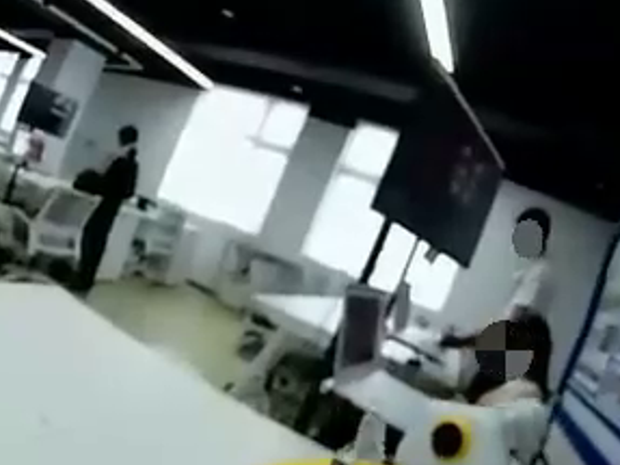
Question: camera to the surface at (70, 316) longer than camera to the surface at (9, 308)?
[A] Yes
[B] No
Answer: A

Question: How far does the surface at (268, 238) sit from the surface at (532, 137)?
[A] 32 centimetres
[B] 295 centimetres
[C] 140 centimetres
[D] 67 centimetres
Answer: B

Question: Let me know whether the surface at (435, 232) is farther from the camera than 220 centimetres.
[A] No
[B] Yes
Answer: A

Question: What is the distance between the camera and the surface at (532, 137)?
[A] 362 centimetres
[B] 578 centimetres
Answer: A

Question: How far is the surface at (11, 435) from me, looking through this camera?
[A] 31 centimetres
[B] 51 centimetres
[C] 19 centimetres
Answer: B

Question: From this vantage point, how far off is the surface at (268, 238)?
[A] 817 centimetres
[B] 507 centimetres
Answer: B

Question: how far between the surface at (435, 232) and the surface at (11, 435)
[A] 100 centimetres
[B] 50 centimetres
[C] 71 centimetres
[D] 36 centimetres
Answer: A

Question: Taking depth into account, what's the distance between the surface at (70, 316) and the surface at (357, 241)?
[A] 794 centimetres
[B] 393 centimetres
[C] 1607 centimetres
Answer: B

